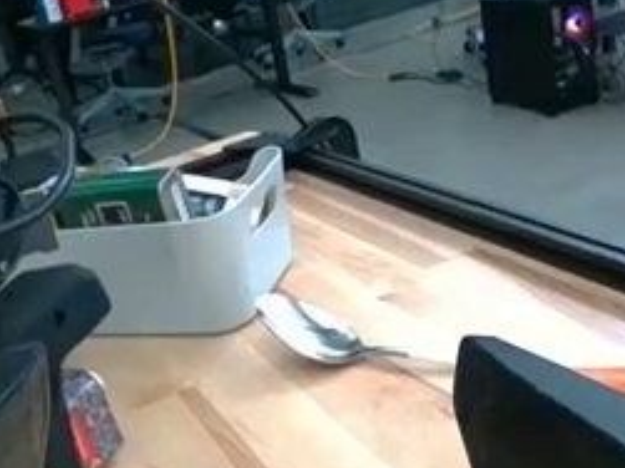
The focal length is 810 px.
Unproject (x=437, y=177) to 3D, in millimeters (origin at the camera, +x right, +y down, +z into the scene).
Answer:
(471, -216, 3281)

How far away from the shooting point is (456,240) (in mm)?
586

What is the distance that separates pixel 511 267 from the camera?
532mm

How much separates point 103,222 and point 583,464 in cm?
46.1

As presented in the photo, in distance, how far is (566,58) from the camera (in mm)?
3511

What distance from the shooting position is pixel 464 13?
5331 mm

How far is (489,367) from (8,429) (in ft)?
0.20

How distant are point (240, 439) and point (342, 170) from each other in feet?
1.21

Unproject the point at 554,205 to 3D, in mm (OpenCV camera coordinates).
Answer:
(793, -93, 2860)

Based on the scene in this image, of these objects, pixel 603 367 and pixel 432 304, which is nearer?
pixel 603 367

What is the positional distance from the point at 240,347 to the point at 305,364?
0.05m

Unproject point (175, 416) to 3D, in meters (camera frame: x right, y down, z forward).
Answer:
(-0.077, 0.102, 0.443)

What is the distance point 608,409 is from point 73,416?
327 millimetres

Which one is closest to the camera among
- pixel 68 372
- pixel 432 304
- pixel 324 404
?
pixel 68 372

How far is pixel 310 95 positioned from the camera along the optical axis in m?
4.84

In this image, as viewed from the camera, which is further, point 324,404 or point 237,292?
point 237,292

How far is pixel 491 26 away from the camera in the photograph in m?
3.75

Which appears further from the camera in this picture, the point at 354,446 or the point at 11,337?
the point at 354,446

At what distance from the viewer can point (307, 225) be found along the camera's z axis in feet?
2.18

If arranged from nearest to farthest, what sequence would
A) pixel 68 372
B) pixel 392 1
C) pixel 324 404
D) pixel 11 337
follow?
1. pixel 11 337
2. pixel 68 372
3. pixel 324 404
4. pixel 392 1

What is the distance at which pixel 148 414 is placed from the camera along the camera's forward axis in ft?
1.47

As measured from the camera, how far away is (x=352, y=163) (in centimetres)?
74.6

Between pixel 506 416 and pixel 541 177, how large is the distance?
3.12m
